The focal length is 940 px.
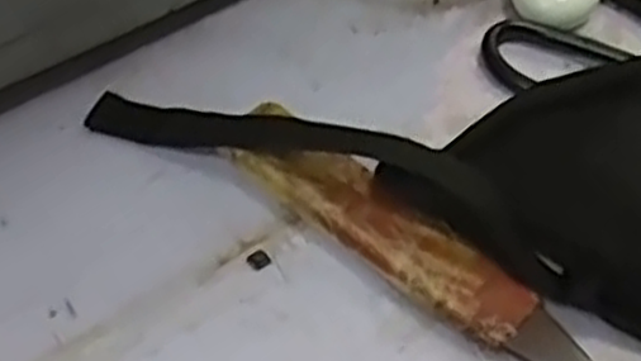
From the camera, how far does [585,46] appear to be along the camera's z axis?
48.6cm

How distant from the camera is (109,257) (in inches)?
15.63

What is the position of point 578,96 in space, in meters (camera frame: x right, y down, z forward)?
(0.105, -0.034, 0.386)

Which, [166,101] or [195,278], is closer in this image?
[195,278]

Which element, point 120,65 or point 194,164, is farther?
point 120,65

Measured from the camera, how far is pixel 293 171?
0.412 metres

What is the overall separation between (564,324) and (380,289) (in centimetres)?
7.6

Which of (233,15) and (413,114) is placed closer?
(413,114)

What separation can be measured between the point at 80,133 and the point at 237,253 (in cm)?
10.1

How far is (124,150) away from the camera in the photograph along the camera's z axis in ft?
1.422

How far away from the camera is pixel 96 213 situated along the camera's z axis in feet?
1.351

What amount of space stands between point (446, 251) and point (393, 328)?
3.9 cm

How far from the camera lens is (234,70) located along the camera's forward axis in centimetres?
47.3

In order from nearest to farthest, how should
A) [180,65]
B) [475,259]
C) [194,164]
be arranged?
1. [475,259]
2. [194,164]
3. [180,65]

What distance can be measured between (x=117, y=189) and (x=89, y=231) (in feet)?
0.083

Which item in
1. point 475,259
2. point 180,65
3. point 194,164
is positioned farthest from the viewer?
point 180,65

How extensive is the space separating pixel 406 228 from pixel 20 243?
162 millimetres

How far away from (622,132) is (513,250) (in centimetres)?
6.4

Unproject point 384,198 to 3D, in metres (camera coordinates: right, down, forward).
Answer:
(0.027, 0.008, 0.405)

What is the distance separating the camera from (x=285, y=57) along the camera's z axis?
1.574 ft

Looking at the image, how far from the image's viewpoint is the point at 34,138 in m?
0.438

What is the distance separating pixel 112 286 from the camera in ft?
1.276

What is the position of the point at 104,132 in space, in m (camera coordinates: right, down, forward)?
(-0.101, -0.022, 0.441)
